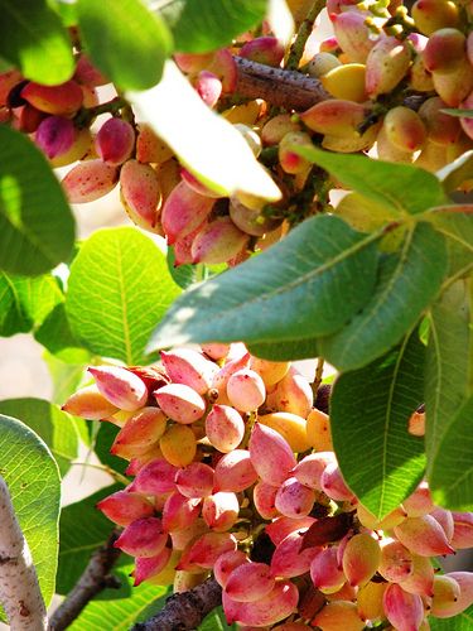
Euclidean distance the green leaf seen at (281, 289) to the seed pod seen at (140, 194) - 103 mm
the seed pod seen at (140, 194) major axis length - 24 mm
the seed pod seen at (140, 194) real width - 13 mm
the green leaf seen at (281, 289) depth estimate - 495 mm
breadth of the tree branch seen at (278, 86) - 12 mm
